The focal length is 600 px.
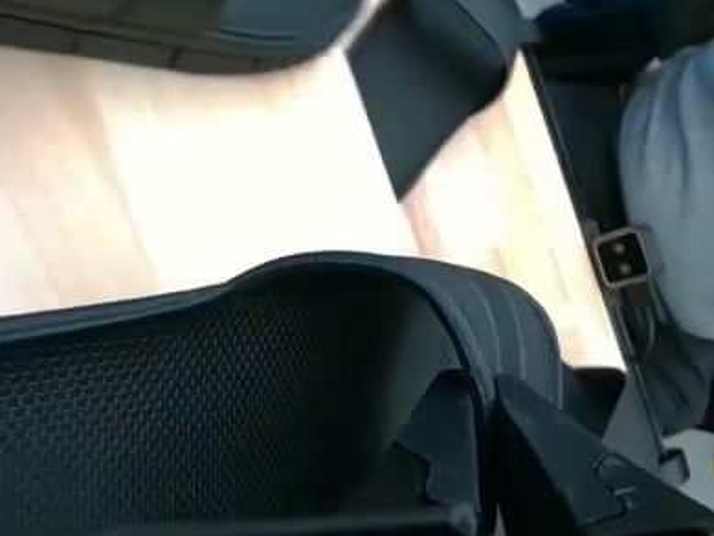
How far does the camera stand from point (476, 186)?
1.486 feet

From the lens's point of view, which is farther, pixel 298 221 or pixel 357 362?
pixel 298 221

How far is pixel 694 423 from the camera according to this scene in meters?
0.883

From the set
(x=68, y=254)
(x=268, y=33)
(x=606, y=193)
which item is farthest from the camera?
(x=606, y=193)

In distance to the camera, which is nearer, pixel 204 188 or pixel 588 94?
pixel 204 188

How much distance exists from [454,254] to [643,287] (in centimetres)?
18.1

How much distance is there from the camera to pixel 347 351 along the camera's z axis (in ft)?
0.454

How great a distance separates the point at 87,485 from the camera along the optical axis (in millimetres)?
128

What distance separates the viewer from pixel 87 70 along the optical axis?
18.0cm

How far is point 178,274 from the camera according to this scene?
17.8 cm

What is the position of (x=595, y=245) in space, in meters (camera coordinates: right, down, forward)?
(0.203, -0.020, 0.486)

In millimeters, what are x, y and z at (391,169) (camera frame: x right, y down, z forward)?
(24, -64, 392)

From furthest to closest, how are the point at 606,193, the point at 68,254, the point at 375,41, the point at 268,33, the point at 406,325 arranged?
the point at 606,193
the point at 375,41
the point at 268,33
the point at 68,254
the point at 406,325

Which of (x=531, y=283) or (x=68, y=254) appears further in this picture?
(x=531, y=283)

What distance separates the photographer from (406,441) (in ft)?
0.249

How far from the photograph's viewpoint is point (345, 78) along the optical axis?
22.7 centimetres

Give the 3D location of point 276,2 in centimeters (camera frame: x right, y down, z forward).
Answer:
(-2.6, -8.7, 20.2)

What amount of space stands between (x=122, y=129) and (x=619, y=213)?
0.816m

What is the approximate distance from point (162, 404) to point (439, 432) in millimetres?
76

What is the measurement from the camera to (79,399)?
0.129 metres

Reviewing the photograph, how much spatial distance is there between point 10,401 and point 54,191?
0.208ft

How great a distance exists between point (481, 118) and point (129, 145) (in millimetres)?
350

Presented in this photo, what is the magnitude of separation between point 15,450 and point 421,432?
0.090 m
